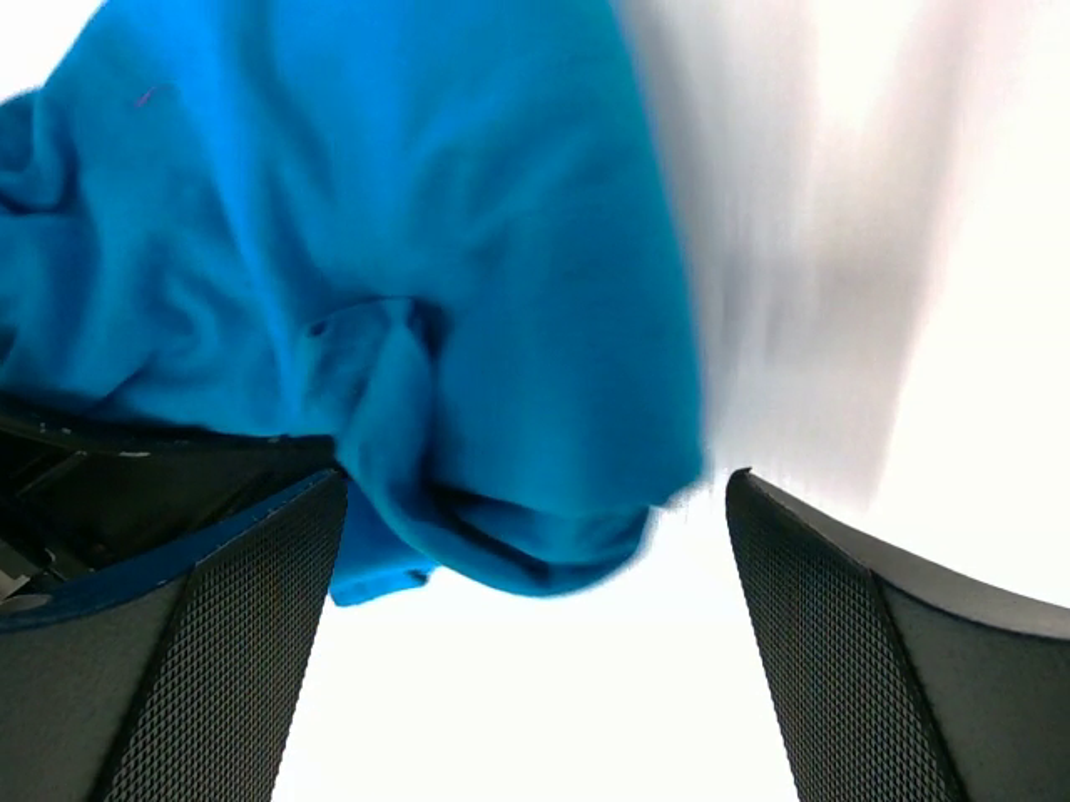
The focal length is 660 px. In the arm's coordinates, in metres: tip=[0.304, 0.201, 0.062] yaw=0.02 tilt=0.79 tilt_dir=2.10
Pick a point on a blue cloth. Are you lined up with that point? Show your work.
Blue cloth: pixel (373, 224)
Spot straight below the gripper: (617, 425)
Offset right in the image ≈ -0.047 m
Offset up in the image ≈ 0.057 m
Image right, in the arm's axes = (cos(yaw), sin(yaw)) = (cos(0.02), sin(0.02)) = (1.000, 0.020)
Image up, in the arm's axes = (-sin(yaw), cos(yaw)) = (-0.020, 1.000)
Move = offset right × image right + offset up × image up = -0.047 × (1.000, 0.020) + 0.057 × (-0.020, 1.000) = (-0.048, 0.056) m
New position = tip + move = (0.304, 0.201) + (-0.048, 0.056) = (0.256, 0.257) m
Distance to move = √((-0.048)² + 0.056²) = 0.074 m
Lined up (within 0.02 m)? 0.074 ≥ 0.02, so no
